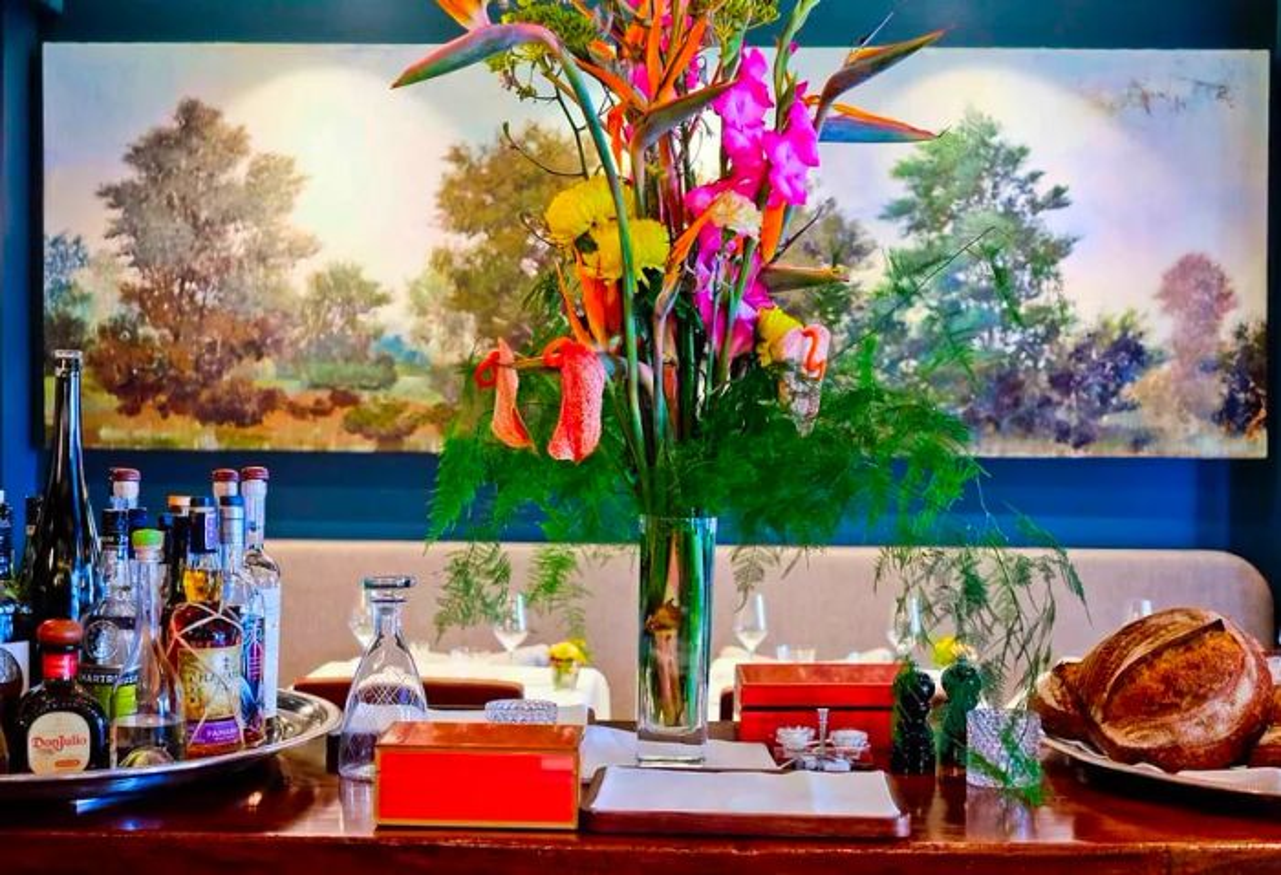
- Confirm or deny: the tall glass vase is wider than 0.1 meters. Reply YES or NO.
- NO.
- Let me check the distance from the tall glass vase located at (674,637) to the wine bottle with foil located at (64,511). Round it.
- 0.9 meters.
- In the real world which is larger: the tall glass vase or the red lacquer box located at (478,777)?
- The tall glass vase.
